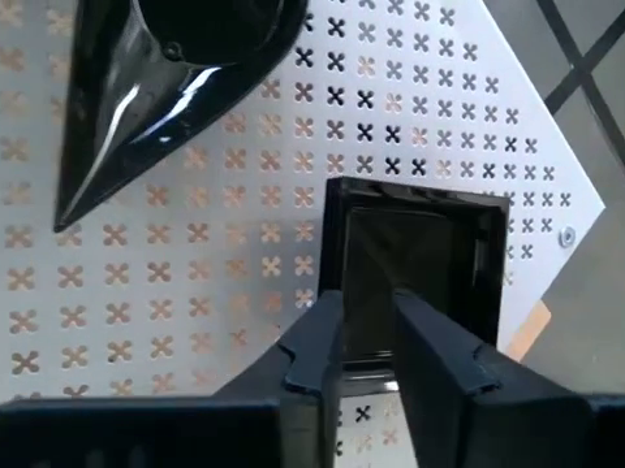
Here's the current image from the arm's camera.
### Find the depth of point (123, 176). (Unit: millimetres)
Roughly 103 mm

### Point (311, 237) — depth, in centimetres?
Roughly 14.3 cm

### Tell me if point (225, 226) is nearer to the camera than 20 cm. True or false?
True

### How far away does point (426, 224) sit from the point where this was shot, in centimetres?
Roughly 14.1 cm

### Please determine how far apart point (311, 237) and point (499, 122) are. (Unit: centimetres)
Roughly 9.2 cm

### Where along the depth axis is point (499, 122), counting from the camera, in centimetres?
Roughly 16.7 cm

